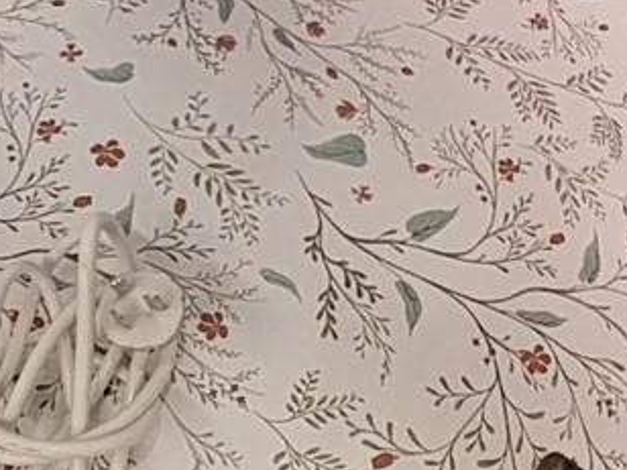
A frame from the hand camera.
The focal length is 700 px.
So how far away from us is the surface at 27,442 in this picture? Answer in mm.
243 millimetres
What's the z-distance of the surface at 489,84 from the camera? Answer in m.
0.396 metres
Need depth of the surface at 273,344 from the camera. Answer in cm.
32.5 centimetres
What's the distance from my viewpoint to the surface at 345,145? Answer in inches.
14.5 inches
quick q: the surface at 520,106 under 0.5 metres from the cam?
yep
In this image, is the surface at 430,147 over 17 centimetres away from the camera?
yep
